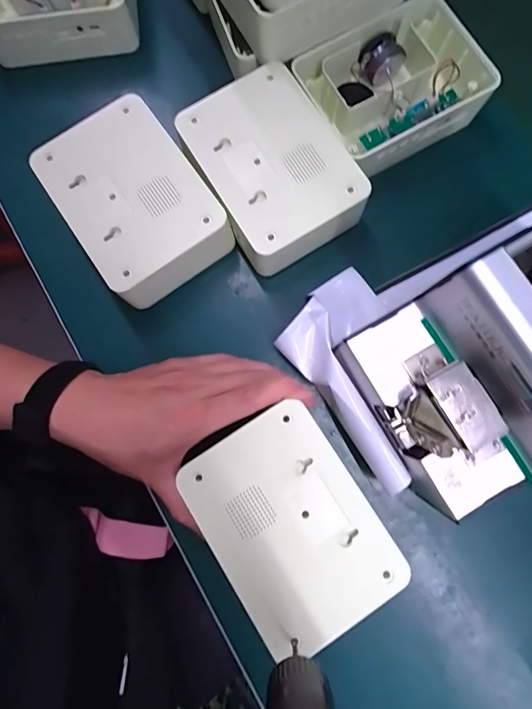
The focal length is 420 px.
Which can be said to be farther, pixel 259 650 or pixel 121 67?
pixel 121 67

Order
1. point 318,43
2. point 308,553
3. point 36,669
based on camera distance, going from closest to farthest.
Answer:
point 308,553 → point 318,43 → point 36,669

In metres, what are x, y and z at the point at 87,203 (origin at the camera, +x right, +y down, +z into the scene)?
(-0.135, -0.115, 0.304)

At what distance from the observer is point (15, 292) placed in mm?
1128

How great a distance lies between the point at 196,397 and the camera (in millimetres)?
291

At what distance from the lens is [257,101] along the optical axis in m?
0.315

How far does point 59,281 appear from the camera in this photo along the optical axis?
329 mm

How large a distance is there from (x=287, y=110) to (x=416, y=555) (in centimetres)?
35.8

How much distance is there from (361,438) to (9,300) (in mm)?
1180

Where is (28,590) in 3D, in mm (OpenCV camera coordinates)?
(-209, 206, 385)

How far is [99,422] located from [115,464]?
31mm

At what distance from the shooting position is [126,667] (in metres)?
0.385

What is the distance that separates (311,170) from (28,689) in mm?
477

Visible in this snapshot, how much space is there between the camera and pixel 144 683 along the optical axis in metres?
0.382

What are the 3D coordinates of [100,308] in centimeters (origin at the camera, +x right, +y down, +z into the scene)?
(-13.6, -3.9, 33.6)

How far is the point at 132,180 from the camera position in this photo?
0.302 meters

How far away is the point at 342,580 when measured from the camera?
28.0 cm

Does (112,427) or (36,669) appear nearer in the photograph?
(112,427)

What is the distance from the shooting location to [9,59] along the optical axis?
0.366 metres

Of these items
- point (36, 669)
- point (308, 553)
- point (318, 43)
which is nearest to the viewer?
point (308, 553)

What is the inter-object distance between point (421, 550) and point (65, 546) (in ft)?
1.015

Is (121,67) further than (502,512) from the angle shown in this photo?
Yes

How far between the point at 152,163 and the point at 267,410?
20.2 cm
